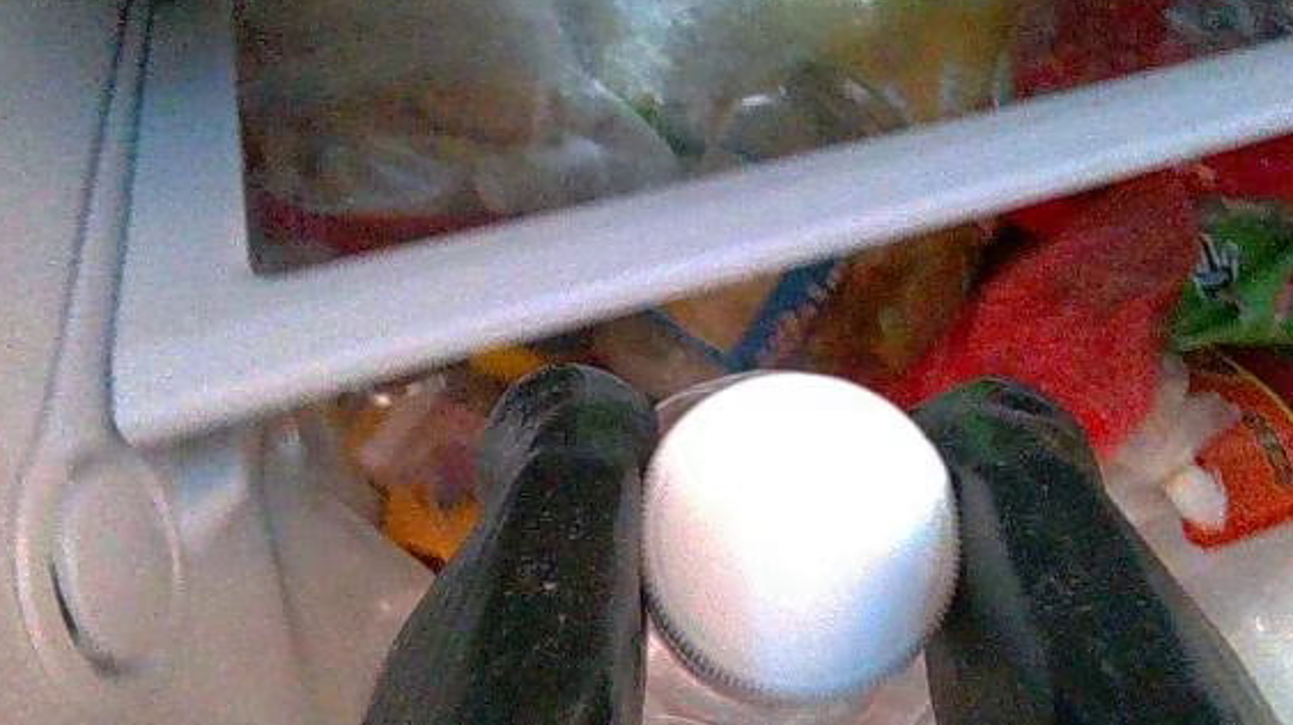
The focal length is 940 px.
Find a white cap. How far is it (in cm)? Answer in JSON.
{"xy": [800, 505], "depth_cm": 8.1}
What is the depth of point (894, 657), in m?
0.077
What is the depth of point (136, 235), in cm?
19.6
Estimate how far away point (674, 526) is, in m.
0.081
